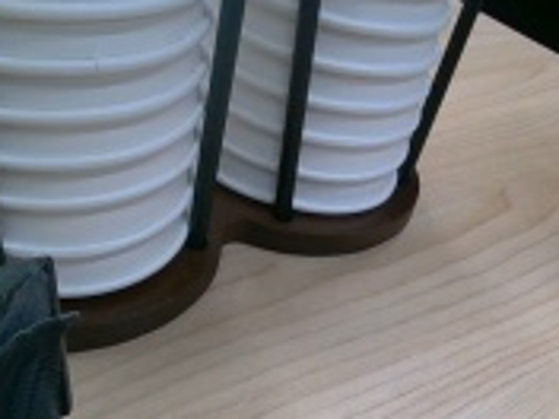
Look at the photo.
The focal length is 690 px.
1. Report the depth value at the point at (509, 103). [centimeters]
41.4 cm.
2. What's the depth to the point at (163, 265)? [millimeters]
222 mm.
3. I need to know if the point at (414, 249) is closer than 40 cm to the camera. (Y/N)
Y.
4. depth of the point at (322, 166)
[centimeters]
24.9 cm.
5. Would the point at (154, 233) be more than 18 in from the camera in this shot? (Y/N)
N.
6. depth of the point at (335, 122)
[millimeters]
240 mm.
